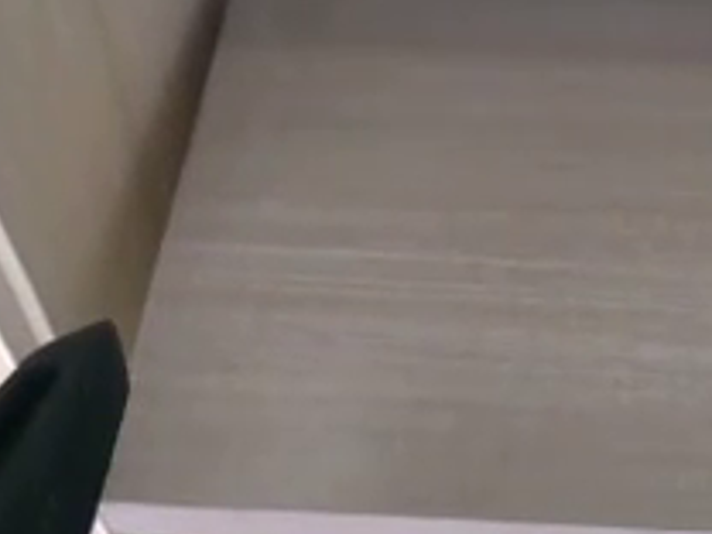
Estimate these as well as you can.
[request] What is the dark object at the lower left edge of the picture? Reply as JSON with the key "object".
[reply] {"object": "gripper finger"}
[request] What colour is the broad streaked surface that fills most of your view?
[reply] Greyish brown
[request] which one closer to camera, the tabletop near (515, 278) or the point at (357, 525)?
[reply] Closer: the point at (357, 525)
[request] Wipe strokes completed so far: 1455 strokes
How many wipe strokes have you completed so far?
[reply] 1455 strokes
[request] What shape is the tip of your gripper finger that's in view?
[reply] Tapered, with a blunt point
